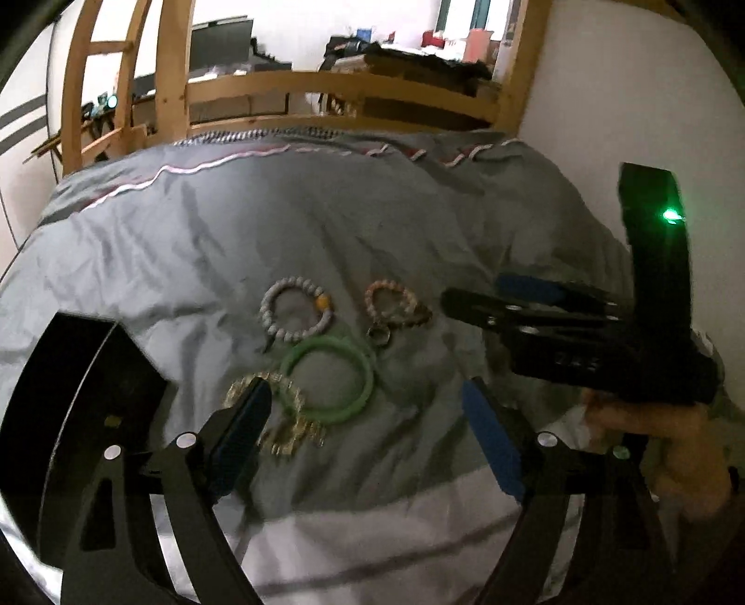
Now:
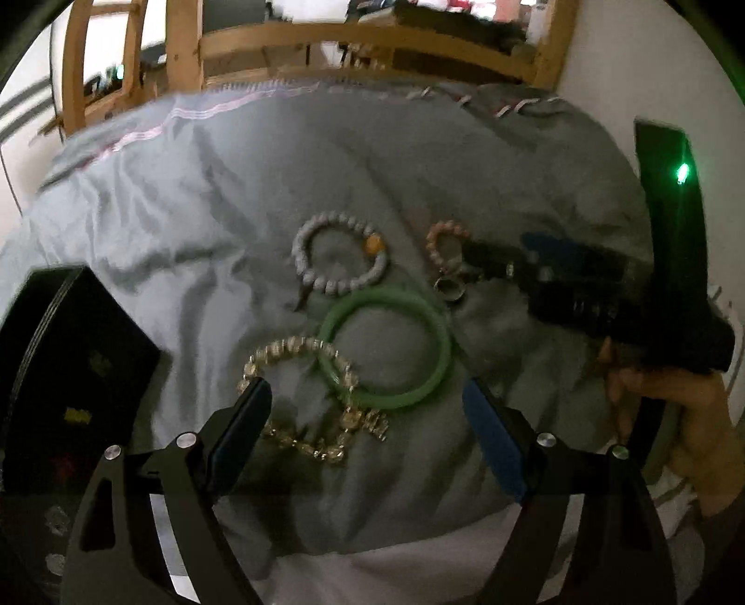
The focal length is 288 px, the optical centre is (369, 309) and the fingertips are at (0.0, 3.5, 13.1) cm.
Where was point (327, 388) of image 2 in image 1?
[283, 407]
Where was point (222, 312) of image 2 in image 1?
[211, 353]
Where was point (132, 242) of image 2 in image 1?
[138, 295]
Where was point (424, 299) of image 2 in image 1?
[357, 345]
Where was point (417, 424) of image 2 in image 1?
[347, 433]
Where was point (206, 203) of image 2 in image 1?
[197, 268]
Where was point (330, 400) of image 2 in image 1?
[285, 415]
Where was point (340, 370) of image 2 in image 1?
[293, 395]
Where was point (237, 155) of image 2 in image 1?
[219, 218]
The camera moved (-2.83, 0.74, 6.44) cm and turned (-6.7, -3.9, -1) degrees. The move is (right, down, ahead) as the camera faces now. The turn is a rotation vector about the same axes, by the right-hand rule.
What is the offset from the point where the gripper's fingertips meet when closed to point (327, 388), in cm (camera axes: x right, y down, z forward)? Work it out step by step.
Same point in image 1: (283, 407)
Lens distortion: too large to triangulate
Estimated depth: about 13.8 cm
Right of the camera = (x - centre x) * depth / focal length = (327 - 369) * 13.8 / 288 = -2.0 cm
Down from the camera = (y - centre y) * depth / focal length = (388 - 309) * 13.8 / 288 = 3.8 cm
Offset = (right, down, depth) - fingertips = (-2.0, 3.8, 13.8) - (0.0, 3.5, 13.1) = (-2.0, 0.3, 0.7) cm
Would closing now pinch that exact spot? maybe
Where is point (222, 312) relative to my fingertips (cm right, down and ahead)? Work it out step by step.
Same point in image 1: (211, 353)
Lens distortion: too large to triangulate
Estimated depth: about 14.3 cm
Right of the camera: about -8.1 cm
Down from the camera: about 0.1 cm
Offset = (right, down, depth) - fingertips = (-8.1, 0.1, 14.3) - (0.0, 3.5, 13.1) = (-8.1, -3.4, 1.2) cm
Would closing now pinch that exact spot? no
